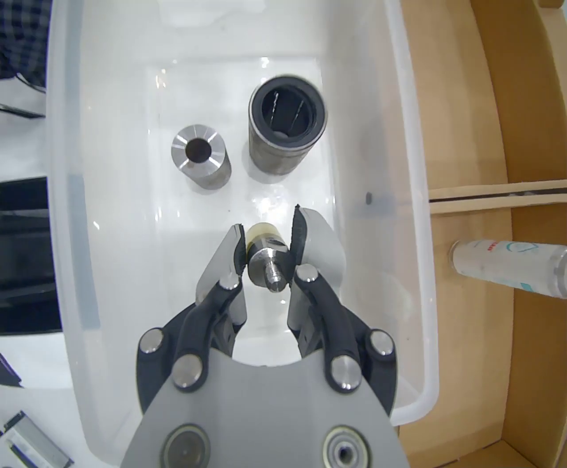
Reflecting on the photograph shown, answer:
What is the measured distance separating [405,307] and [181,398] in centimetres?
12.9

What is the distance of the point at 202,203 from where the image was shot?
0.657 feet

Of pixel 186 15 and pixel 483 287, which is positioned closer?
pixel 186 15

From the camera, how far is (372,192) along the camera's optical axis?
15.1cm

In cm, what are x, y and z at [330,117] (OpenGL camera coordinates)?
(5.5, 10.8, -20.5)

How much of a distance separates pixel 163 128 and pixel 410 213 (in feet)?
0.708

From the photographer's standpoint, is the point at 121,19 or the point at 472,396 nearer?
the point at 121,19

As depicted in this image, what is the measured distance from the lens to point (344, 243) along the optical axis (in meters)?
0.200

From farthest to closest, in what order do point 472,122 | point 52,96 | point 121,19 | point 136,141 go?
1. point 472,122
2. point 136,141
3. point 121,19
4. point 52,96

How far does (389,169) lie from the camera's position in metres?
0.131

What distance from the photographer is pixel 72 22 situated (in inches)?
4.07

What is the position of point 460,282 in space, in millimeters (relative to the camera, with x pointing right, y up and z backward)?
(208, -62, -222)

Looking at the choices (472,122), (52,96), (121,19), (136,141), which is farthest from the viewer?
(472,122)

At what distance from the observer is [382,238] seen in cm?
14.4

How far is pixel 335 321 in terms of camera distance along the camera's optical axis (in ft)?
0.234

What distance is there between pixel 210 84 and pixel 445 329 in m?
0.356

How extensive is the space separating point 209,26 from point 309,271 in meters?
0.208

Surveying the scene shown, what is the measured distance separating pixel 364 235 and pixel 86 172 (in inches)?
7.44

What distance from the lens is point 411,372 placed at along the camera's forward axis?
12.3cm

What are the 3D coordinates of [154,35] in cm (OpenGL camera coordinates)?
(-9.9, 15.8, -16.4)

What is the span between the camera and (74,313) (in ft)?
0.317

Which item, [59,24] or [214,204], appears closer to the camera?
[59,24]

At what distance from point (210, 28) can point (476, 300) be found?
0.381m
